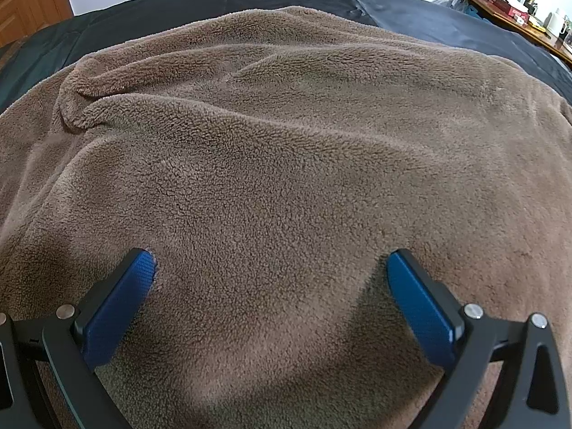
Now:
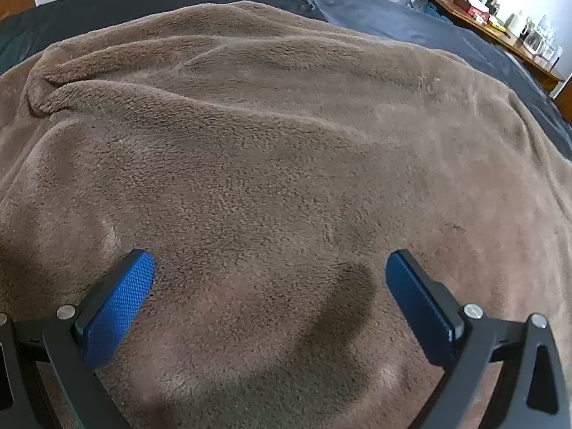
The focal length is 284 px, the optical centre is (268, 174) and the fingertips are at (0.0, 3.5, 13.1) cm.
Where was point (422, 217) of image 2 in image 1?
[492, 245]
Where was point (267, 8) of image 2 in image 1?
[319, 14]
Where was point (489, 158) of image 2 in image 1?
[551, 173]
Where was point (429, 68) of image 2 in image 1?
[490, 76]
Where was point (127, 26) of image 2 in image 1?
[167, 34]
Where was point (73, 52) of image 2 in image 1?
[109, 63]
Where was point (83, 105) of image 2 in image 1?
[121, 121]
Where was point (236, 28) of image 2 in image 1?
[287, 35]
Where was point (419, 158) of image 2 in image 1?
[488, 178]
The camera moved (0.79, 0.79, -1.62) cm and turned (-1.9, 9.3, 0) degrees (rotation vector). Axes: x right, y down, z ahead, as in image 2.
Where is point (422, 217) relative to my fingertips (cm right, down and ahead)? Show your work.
In image 1: (492, 245)
Lens distortion: too large to triangulate
Estimated depth ≈ 13.7 cm
Right of the camera ≈ 8.4 cm
Down from the camera ≈ 2.3 cm
From the fingertips = (right, down, depth) - fingertips = (8.4, 2.3, 13.7) - (0.0, 3.5, 13.1) = (8.4, -1.2, 0.6) cm
Between the fingers? no
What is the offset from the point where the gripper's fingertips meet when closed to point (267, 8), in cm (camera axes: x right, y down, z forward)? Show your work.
In image 1: (319, 14)
Lens distortion: too large to triangulate
Estimated depth ≈ 20.4 cm
Right of the camera ≈ -0.1 cm
Down from the camera ≈ -13.5 cm
From the fingertips = (right, down, depth) - fingertips = (-0.1, -13.5, 20.4) - (0.0, 3.5, 13.1) = (-0.1, -17.0, 7.3) cm
Between the fingers? no
